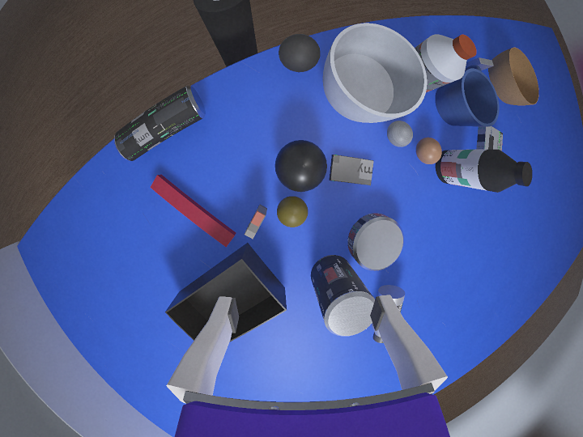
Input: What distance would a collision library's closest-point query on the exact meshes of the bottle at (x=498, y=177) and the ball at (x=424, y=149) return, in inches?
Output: 0.5
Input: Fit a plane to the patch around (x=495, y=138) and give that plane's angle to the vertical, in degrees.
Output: 90
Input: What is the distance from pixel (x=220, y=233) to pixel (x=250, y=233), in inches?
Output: 2.4
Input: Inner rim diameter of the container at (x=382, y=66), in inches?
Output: 4.7
